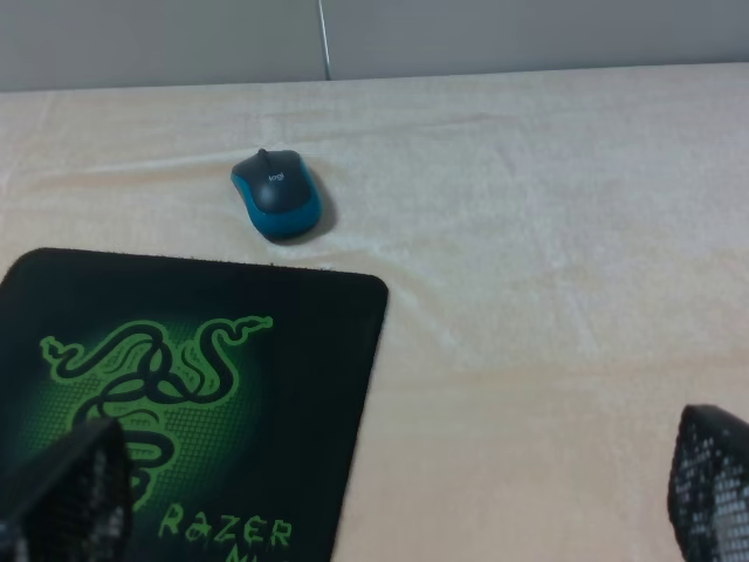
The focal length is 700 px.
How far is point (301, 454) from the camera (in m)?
0.41
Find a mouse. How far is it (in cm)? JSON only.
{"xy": [274, 182], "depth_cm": 51.1}
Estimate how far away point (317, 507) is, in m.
0.39
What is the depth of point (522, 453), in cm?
40.3
